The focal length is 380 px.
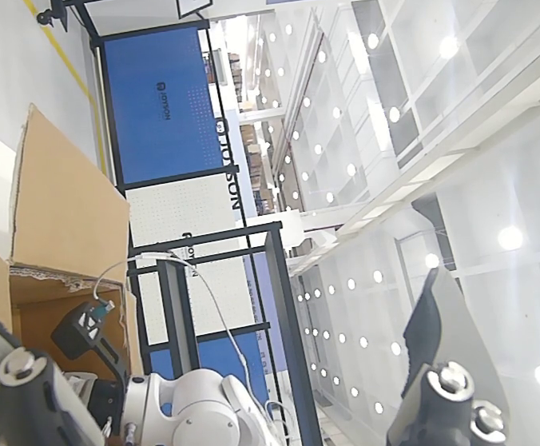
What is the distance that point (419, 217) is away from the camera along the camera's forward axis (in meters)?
5.503

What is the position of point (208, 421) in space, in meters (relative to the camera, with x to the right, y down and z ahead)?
(-0.065, 0.212, 0.388)

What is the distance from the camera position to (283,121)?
17.316 feet

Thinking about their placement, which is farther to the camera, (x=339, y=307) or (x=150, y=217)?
(x=339, y=307)

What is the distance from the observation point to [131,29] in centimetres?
372.6

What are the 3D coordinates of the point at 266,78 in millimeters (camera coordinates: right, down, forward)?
(-51, -1871, 5129)

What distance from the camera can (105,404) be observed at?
0.387 metres

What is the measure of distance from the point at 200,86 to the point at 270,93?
1678 mm

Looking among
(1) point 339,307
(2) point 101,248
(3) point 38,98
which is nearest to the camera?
(2) point 101,248

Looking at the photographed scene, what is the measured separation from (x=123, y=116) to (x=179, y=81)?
0.623 metres

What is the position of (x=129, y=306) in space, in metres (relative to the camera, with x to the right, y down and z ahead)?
(-0.211, 0.124, 0.551)

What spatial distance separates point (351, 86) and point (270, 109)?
1068 mm

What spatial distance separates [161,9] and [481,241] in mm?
4289

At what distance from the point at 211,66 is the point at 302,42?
159.1 centimetres

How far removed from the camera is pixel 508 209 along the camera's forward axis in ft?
14.547

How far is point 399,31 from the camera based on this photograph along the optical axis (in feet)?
15.636

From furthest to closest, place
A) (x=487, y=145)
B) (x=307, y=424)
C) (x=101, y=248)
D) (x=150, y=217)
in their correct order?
(x=487, y=145) → (x=150, y=217) → (x=307, y=424) → (x=101, y=248)

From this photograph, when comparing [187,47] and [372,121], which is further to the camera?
[372,121]

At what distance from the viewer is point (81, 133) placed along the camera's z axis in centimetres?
290.7

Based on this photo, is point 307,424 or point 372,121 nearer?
point 307,424

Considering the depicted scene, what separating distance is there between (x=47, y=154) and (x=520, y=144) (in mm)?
5199

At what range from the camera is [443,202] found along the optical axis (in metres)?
5.023

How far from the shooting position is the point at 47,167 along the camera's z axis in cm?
30.9
